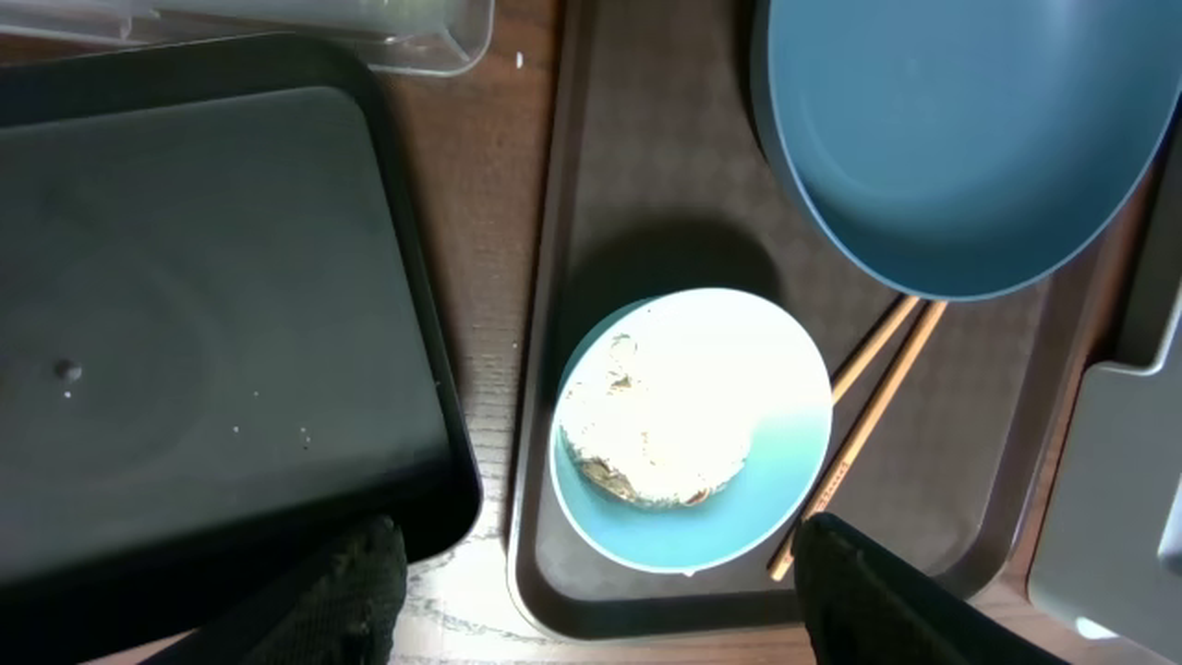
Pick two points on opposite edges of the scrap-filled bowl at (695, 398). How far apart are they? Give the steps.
Physical span ≈ 11.6 cm
Edge pixels: (553, 423), (827, 437)
Apparent span = sqrt((827 - 553)^2 + (437 - 423)^2) = 274 px
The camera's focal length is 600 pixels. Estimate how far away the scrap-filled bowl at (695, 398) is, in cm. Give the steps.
Depth = focal length * physical span / apparent span = 600 * 11.6 / 274 = 25.4 cm
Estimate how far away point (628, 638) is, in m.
0.29
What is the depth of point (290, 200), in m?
0.22
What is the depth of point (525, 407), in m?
0.26
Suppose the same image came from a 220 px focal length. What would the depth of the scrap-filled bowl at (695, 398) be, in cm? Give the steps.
Depth = focal length * physical span / apparent span = 220 * 11.6 / 274 = 9.3 cm
